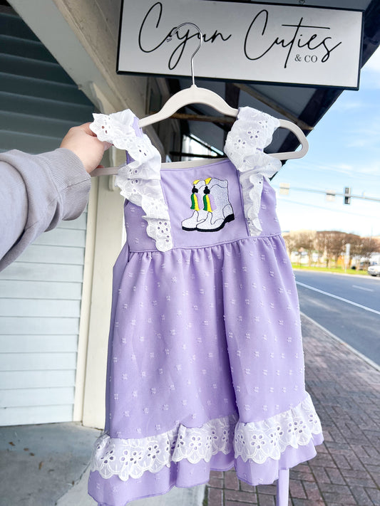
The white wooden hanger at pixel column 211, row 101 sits 0.66 m from the camera.
